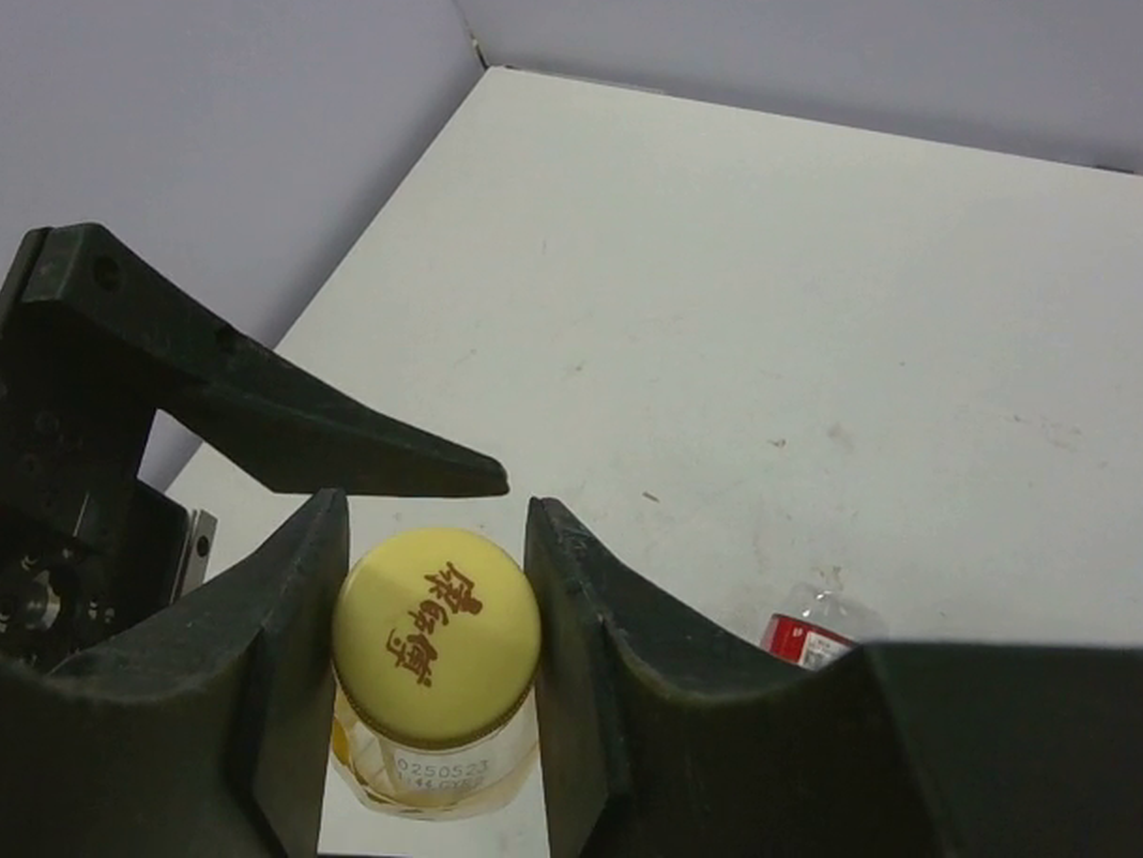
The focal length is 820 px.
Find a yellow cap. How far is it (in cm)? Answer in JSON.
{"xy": [438, 614], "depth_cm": 11.2}
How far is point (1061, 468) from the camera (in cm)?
47.8
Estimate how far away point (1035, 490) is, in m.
0.48
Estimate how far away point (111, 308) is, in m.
0.17
